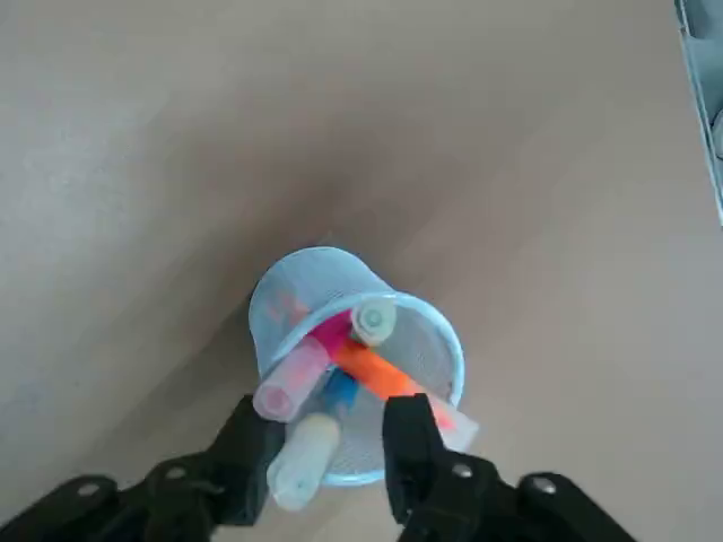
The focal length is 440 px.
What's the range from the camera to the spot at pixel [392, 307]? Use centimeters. ~16.1 centimeters
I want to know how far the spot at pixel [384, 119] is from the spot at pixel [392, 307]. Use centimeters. ~13.3 centimeters
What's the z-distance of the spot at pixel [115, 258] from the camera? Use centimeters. ~22.4 centimeters
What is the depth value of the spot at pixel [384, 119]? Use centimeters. ~24.8 centimeters
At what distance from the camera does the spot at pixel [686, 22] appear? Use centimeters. ~29.0 centimeters
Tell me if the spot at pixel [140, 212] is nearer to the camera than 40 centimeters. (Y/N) Y
